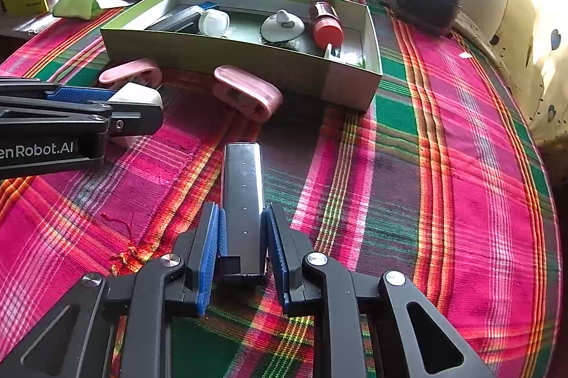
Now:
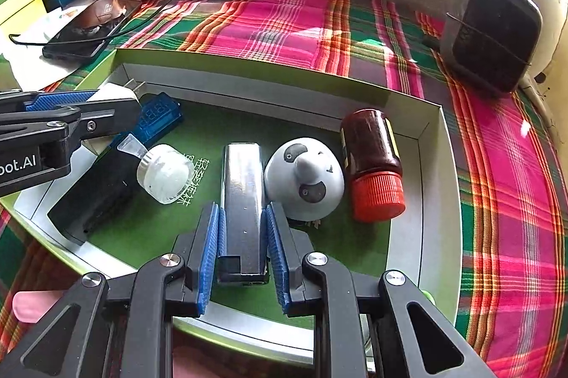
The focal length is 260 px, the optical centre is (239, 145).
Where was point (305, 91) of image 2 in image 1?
[288, 2]
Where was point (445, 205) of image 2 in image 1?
[369, 40]
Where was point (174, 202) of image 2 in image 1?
[215, 41]
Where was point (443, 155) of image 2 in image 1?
[368, 24]
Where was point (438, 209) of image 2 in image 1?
[367, 45]
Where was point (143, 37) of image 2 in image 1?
out of view
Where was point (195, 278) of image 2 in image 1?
on the gripper
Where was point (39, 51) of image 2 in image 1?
out of view
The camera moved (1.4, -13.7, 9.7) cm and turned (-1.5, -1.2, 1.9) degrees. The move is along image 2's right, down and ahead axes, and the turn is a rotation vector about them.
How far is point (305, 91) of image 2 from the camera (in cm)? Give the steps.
In image 1: (288, 2)
Lens distortion: too large to triangulate
Depth by eye ≈ 15.7 cm
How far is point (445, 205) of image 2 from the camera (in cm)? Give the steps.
In image 1: (369, 40)
Lens distortion: too large to triangulate
Depth by eye ≈ 10.1 cm
